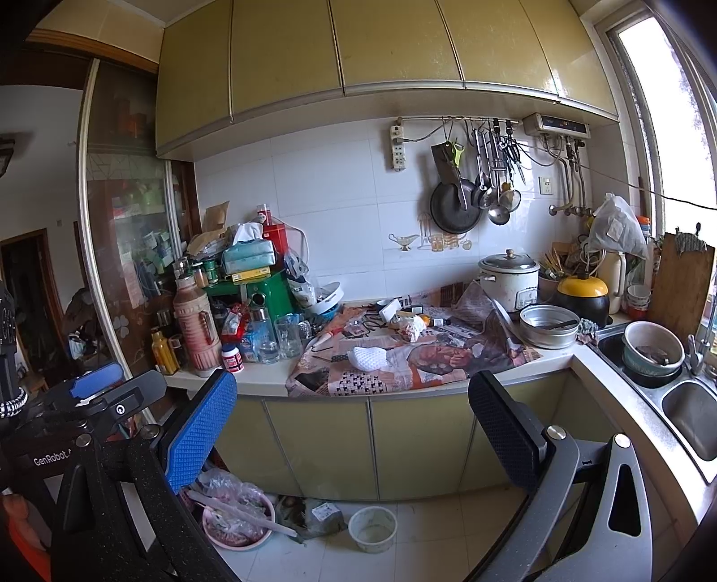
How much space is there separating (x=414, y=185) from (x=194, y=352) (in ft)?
3.30

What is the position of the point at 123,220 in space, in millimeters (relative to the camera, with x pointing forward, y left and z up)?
(727, 838, 276)

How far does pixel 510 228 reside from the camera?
1028 mm

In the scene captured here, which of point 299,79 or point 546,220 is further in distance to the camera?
point 546,220

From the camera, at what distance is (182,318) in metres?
0.71

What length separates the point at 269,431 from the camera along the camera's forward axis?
2.664 ft

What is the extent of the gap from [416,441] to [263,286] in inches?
28.06

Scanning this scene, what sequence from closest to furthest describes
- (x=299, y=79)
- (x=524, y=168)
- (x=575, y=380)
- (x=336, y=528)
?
(x=575, y=380), (x=299, y=79), (x=336, y=528), (x=524, y=168)

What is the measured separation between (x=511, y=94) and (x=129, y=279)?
1.48 m

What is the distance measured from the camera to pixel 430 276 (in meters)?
1.13

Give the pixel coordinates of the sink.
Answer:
(690, 411)

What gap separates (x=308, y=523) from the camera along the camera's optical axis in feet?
2.65

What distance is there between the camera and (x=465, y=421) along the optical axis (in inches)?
28.41

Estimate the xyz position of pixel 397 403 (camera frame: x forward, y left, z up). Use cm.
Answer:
(71.6, -12.9, -30.3)

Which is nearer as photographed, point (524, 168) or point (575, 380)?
point (575, 380)

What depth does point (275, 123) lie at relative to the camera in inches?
33.28

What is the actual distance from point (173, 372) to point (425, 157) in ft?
4.09

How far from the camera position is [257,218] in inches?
41.56
